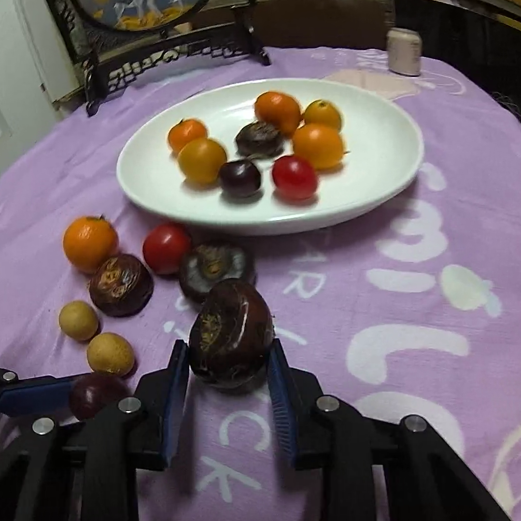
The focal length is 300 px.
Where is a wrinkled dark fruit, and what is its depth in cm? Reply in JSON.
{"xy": [232, 333], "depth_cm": 10.3}
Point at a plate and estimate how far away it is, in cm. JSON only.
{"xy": [385, 146], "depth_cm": 20.7}
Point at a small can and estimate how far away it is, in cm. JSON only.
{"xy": [409, 54], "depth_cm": 33.7}
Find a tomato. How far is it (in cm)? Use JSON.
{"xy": [165, 246], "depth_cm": 16.3}
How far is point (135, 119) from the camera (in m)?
0.38
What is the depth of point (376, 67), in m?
0.41
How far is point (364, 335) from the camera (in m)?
0.13
